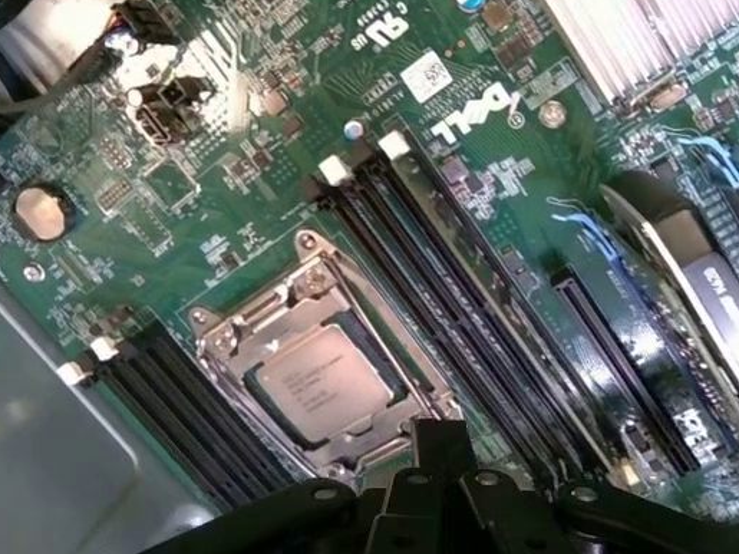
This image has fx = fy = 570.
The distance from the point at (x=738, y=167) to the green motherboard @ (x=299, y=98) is 0.138 m.
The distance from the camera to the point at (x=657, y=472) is 0.215 m.
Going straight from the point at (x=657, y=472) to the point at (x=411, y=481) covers 0.156 m.
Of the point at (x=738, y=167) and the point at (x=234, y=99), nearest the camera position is the point at (x=738, y=167).
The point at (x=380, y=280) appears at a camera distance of 0.205 m.
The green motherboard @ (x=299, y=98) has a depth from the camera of 0.189 m.
